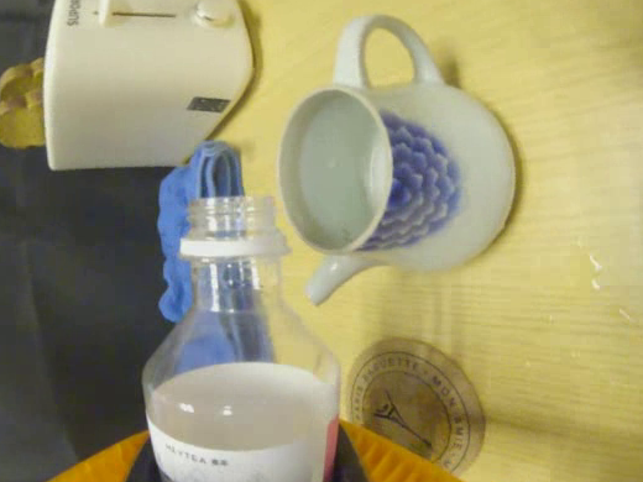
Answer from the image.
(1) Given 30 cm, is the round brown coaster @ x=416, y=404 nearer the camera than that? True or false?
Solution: true
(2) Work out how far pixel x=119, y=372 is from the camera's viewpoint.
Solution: roughly 37.9 cm
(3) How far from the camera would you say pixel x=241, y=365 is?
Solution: roughly 9.6 cm
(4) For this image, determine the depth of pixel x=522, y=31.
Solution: roughly 14.5 cm
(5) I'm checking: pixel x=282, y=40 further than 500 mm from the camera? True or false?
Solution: false
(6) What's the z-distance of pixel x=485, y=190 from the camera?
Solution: roughly 14.5 cm
